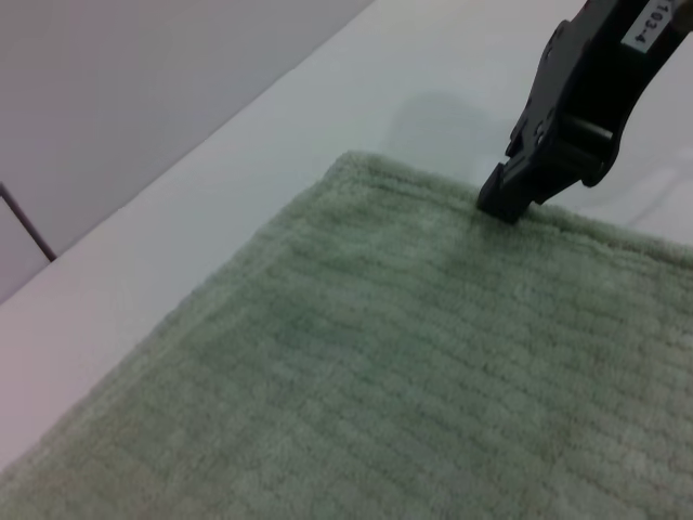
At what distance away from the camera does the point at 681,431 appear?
22.1 cm

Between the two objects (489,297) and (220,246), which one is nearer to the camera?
(489,297)

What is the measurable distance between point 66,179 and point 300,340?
17.2 cm

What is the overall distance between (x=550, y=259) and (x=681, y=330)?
0.058 m

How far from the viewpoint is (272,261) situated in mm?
319

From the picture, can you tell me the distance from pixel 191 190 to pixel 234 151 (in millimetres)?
39

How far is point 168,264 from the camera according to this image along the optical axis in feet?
1.135

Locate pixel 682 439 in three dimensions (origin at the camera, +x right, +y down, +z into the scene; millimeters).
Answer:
(113, 58, 219)

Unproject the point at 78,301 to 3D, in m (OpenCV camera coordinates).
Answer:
(-0.134, 0.020, 0.341)

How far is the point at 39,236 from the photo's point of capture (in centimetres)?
36.2

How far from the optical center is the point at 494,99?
1.258 feet

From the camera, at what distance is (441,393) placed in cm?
25.0

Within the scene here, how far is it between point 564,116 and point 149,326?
0.206 meters

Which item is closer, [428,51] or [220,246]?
[220,246]

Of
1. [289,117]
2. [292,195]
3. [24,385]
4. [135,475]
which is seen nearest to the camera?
[135,475]

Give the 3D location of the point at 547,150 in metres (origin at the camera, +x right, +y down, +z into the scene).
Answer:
(0.074, -0.040, 0.236)

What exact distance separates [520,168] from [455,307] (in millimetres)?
63

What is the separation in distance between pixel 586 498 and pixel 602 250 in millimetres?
110

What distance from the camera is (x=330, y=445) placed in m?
0.244

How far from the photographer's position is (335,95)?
16.74 inches

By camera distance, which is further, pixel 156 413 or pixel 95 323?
pixel 95 323

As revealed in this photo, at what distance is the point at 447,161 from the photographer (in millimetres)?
353

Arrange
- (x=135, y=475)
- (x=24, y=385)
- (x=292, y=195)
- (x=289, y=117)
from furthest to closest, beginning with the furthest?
1. (x=289, y=117)
2. (x=292, y=195)
3. (x=24, y=385)
4. (x=135, y=475)
